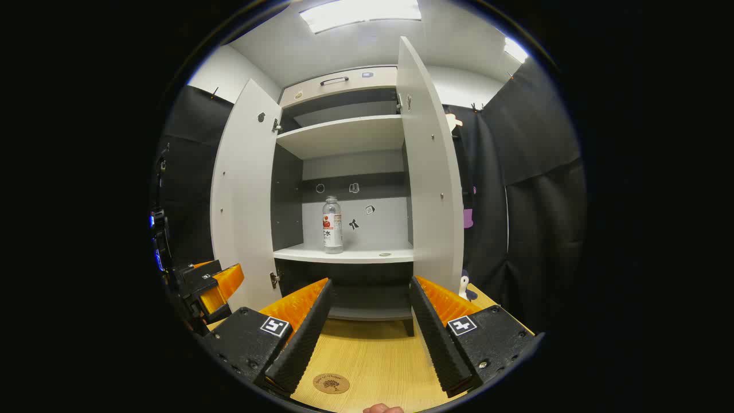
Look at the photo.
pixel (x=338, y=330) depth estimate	48cm
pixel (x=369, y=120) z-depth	42cm
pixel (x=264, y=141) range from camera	42cm
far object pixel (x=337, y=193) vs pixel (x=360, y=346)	Pixel (x=337, y=193)
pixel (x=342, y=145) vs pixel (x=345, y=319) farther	Pixel (x=342, y=145)
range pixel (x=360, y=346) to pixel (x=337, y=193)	68cm
